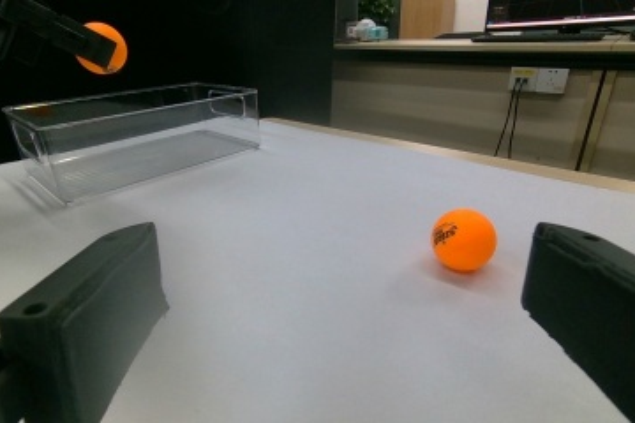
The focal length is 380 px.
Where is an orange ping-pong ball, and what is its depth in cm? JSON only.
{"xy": [464, 233], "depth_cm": 23.3}
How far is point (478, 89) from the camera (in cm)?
144.3
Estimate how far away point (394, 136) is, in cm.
176.6
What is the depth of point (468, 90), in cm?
147.1
